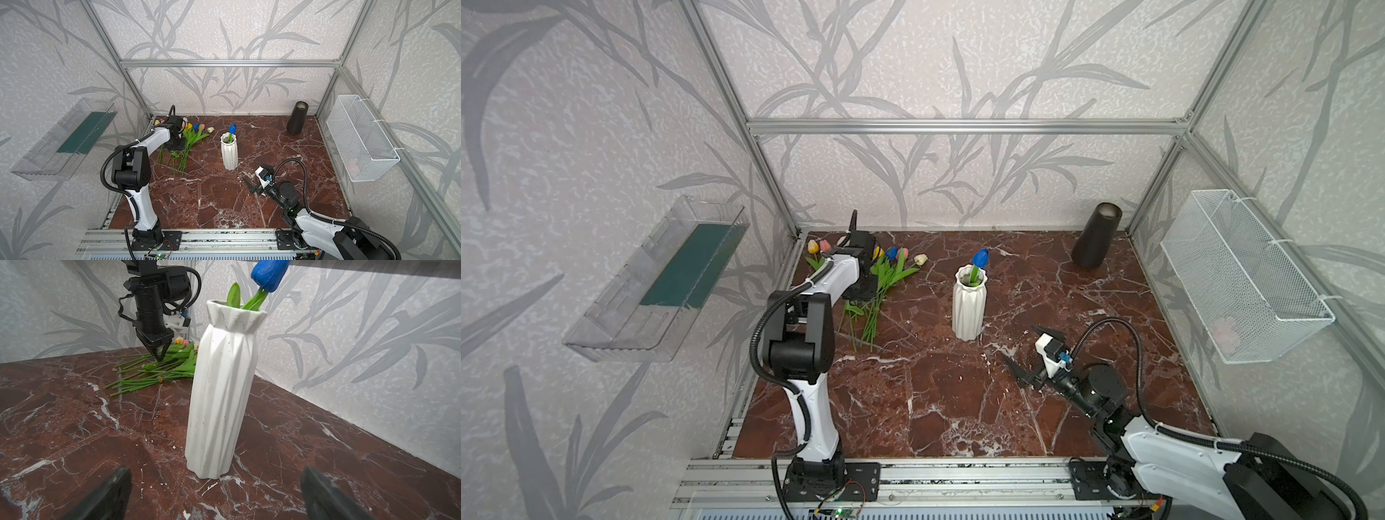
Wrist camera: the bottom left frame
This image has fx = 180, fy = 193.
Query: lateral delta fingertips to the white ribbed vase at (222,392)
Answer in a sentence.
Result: The lateral offset of the white ribbed vase at (222,392) from the gripper fingertips is 1.2 cm right.
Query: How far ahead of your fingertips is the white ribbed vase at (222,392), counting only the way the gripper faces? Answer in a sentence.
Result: The axial distance from the jaws to the white ribbed vase at (222,392) is 11.7 cm.
